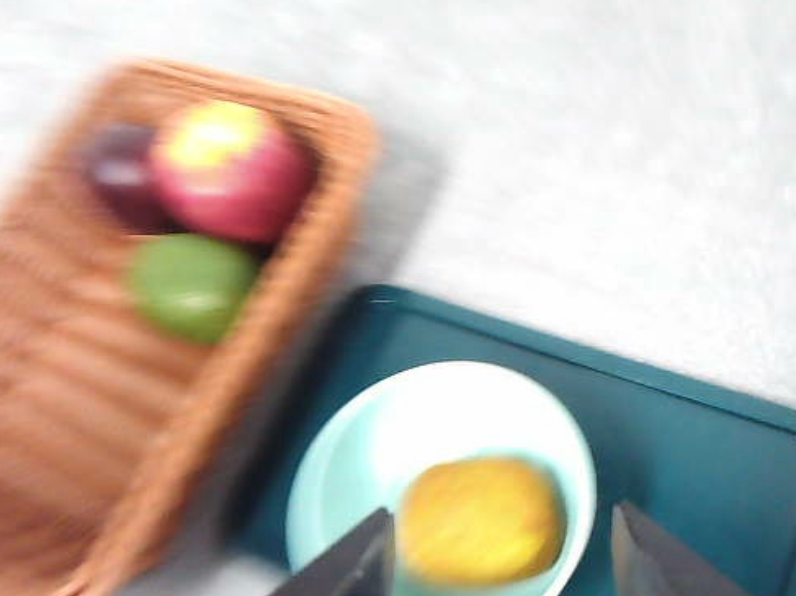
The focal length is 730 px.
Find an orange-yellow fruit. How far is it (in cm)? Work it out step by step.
Pixel: (479, 521)
Opposite edges: (481, 458), (481, 588)
Apparent span = 588 - 458 = 130 px
Actual span ≈ 5.3 cm
Distance = focal length · actual span / apparent span = 730 · 5.3 / 130 = 29.8 cm
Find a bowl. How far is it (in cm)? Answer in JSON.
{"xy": [358, 487], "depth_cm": 32.7}
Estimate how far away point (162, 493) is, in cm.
31.9
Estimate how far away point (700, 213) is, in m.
0.396
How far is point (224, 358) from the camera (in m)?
0.337
